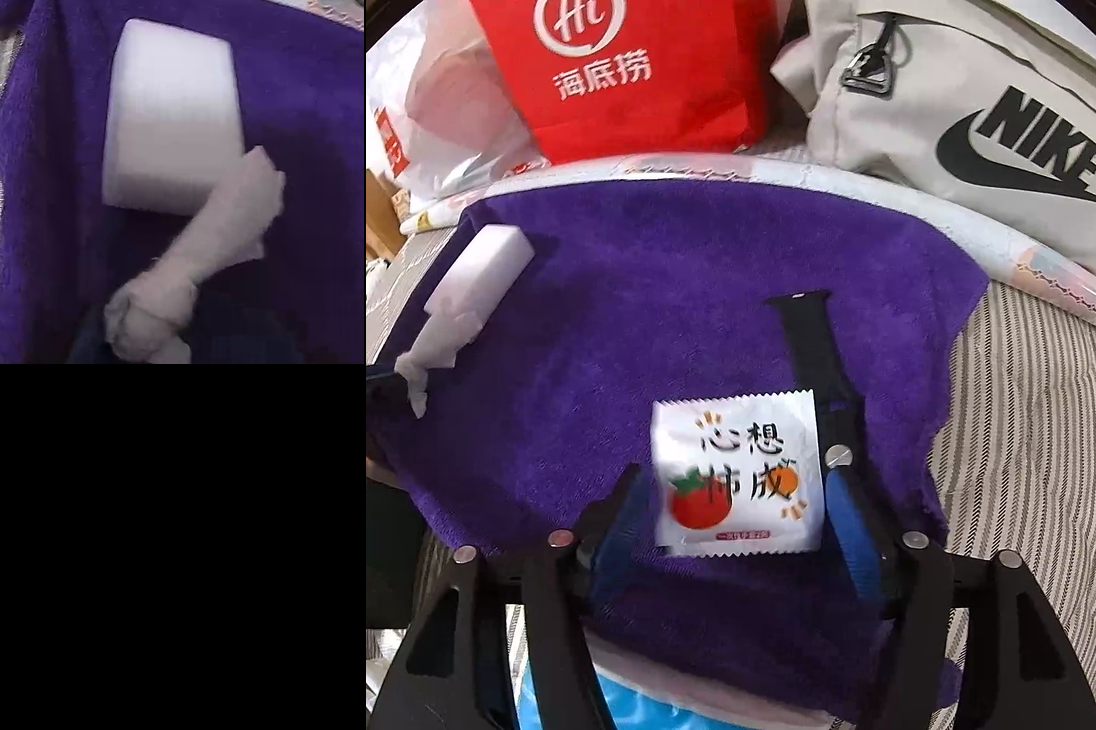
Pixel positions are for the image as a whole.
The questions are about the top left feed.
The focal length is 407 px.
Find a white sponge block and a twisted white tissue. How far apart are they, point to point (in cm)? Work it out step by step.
White sponge block: at (169, 120), depth ~ 14.7 cm
Twisted white tissue: at (192, 272), depth ~ 12.7 cm
Offset in the image plane ~ 5.3 cm
Depth offset = 14.7 - 12.7 = 2.0 cm
Straight-line distance = sqrt(offset in the image plane**2 + depth offset**2) = sqrt(5.3**2 + 2.0**2) = 5.7 cm
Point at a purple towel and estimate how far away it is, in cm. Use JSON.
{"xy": [351, 173], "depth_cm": 21.7}
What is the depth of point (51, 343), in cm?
10.7
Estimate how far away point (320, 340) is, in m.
0.168
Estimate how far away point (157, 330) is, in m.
0.120
